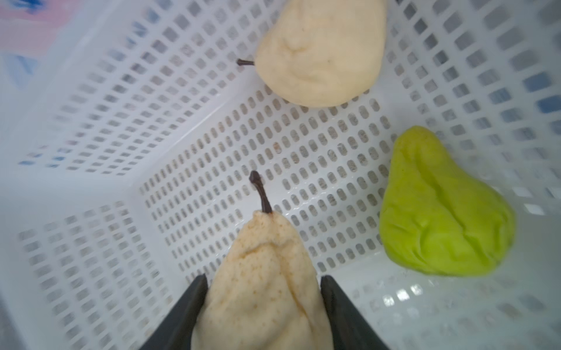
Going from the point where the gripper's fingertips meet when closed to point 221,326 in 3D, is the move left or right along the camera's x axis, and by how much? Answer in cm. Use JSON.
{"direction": "left", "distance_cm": 1.7}

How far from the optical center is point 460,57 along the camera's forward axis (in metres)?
0.11

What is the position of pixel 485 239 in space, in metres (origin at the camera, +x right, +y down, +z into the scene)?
(0.112, 0.031, 0.101)

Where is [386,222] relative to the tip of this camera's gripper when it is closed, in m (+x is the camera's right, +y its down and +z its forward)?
(0.080, -0.021, 0.038)

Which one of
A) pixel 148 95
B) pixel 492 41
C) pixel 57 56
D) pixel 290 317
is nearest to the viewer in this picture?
pixel 290 317

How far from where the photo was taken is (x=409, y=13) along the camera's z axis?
124mm

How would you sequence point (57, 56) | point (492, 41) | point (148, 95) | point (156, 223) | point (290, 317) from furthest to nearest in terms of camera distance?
point (156, 223) → point (148, 95) → point (57, 56) → point (492, 41) → point (290, 317)

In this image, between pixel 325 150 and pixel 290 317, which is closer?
pixel 290 317

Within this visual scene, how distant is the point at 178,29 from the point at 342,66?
0.348 ft

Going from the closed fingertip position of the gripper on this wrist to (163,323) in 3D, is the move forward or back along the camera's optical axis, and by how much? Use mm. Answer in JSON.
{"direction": "back", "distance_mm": 28}

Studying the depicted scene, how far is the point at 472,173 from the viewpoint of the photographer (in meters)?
0.14

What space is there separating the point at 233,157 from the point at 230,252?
12.4cm

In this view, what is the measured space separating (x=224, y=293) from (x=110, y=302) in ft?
0.58

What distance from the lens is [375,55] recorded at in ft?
0.37

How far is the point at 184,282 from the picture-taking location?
22.4 centimetres

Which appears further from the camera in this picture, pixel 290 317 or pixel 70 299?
pixel 70 299

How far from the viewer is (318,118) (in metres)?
0.18

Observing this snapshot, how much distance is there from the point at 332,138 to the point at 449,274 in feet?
0.38

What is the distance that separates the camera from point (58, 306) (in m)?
0.16

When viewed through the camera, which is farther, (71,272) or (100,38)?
(71,272)

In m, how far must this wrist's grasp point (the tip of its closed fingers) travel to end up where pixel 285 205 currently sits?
0.10

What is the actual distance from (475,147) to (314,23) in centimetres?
12.6

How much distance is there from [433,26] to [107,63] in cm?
20.3

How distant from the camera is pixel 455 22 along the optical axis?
10.5 cm

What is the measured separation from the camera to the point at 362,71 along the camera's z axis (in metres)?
0.12

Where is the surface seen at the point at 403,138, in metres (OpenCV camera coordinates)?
(0.097, -0.024, 0.140)

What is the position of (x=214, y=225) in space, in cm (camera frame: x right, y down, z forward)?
(-5.8, 5.0, 21.3)
